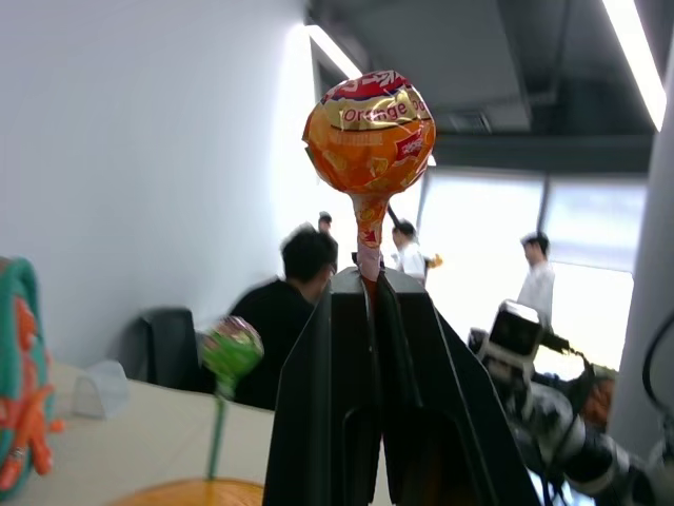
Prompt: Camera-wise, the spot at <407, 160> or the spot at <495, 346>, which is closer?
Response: spot at <407, 160>

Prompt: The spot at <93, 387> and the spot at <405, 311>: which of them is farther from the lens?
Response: spot at <93, 387>

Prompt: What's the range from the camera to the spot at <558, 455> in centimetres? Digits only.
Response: 40

